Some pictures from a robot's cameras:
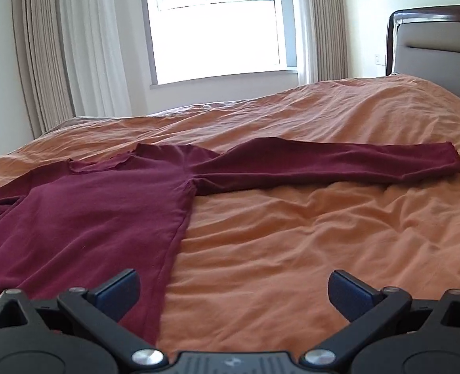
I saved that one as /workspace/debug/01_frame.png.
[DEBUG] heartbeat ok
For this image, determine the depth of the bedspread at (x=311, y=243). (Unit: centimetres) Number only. 27.7
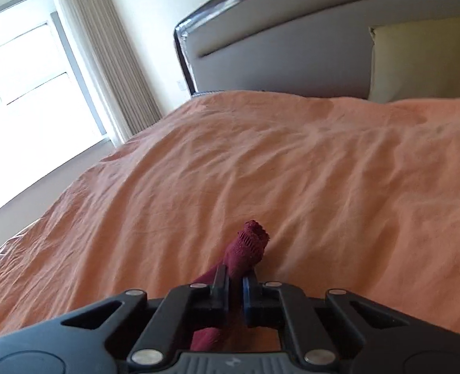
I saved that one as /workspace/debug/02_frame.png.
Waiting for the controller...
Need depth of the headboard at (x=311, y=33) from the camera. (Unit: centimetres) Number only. 89.3
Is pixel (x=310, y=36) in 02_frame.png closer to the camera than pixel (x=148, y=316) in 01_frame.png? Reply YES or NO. NO
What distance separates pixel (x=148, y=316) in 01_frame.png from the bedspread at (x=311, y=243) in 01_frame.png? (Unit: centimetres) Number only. 16.6
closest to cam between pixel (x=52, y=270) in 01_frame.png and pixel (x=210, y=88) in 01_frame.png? pixel (x=52, y=270) in 01_frame.png
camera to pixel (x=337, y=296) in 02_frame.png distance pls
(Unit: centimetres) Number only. 8.4
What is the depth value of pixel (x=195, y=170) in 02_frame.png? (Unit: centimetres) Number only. 33.3
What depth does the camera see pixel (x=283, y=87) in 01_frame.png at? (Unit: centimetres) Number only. 290.7
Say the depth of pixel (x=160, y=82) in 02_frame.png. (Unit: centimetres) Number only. 234.4
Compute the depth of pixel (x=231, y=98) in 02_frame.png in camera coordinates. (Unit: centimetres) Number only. 55.2
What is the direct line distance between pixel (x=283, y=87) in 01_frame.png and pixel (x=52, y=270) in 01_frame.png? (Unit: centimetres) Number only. 296.9
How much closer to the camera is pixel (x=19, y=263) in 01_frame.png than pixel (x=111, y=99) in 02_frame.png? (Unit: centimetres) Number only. 209.0
